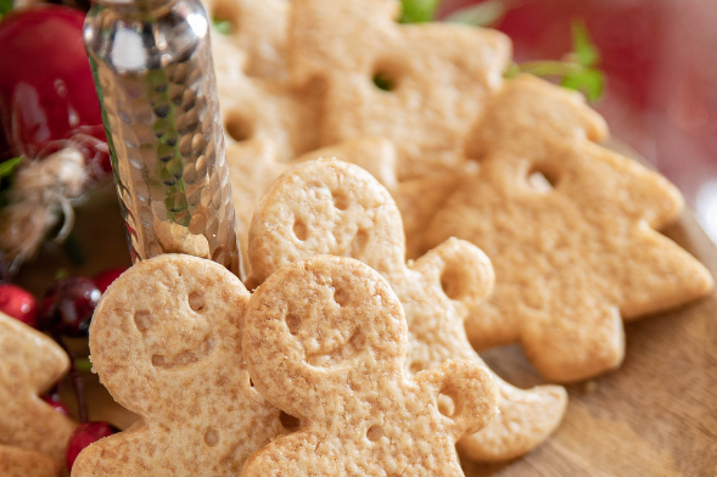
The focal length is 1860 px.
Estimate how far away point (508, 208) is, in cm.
42.6
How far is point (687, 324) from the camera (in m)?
0.418
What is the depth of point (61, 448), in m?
0.396
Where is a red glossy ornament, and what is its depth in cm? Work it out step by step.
Location: (32, 89)
Edge pixels: (29, 6), (34, 158)
Size in pixels = √((34 - 29)² + (158 - 6)²) = 152 px
Real size ≈ 3.4 cm
Distance from the camera = focal length · real size / size in pixels = 1860 · 3.4 / 152 = 41.6 cm
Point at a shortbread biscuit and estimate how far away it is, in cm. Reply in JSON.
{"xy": [188, 426], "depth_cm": 35.9}
